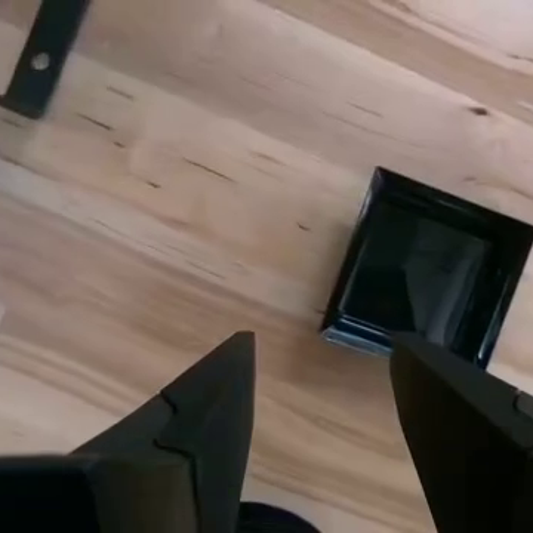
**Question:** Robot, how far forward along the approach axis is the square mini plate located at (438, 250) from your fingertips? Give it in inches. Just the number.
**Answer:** 2.7

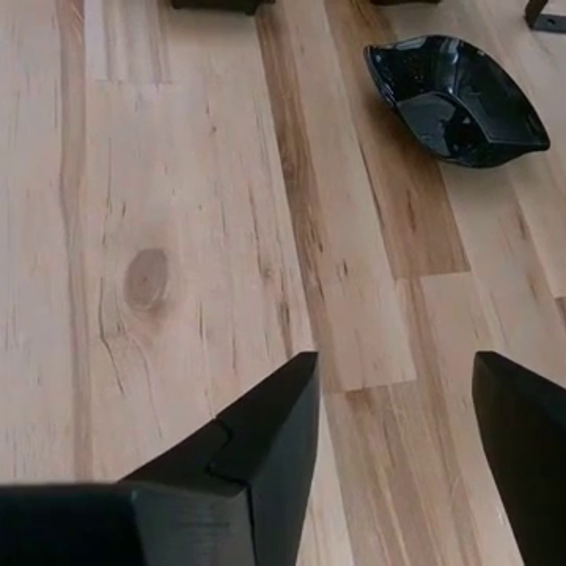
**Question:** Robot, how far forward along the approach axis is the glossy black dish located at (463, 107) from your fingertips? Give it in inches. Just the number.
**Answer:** 8.1

